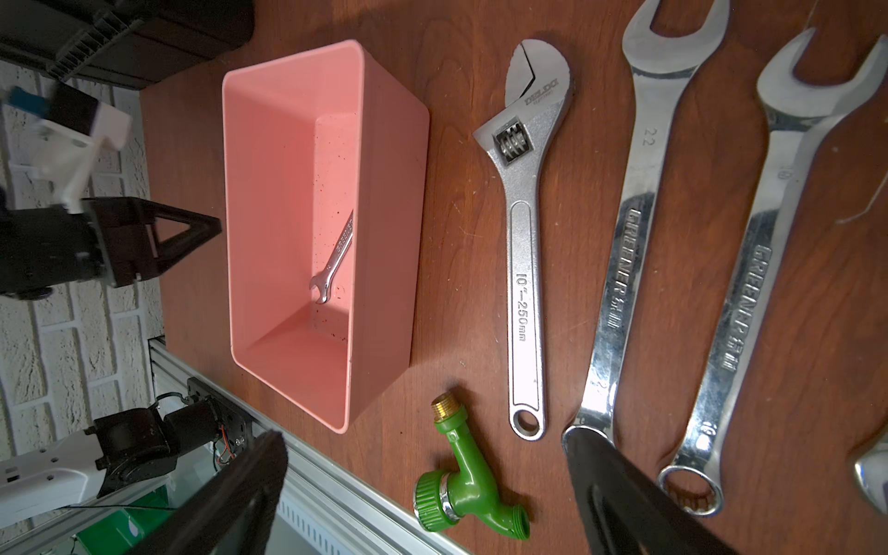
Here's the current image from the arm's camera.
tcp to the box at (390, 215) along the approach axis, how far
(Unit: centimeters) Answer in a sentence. Looking down the gripper's axis, the fingertips are behind the box at (390, 215) by 13.9 centimeters.
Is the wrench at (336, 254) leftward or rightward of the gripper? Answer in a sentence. To line up with the wrench at (336, 254), the gripper must shift left.
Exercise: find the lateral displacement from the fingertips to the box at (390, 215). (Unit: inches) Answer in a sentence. Centering the tool tip on the box at (390, 215) calls for a sideways translation of 1.2 inches left.
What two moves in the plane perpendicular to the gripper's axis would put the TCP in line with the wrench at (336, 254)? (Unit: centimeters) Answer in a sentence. The in-plane displacement from the gripper axis to the wrench at (336, 254) amounts to 9.9 centimeters left and 3.4 centimeters down.
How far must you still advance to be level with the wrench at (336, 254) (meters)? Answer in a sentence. To be level with the wrench at (336, 254), the gripper must still advance 0.222 meters.
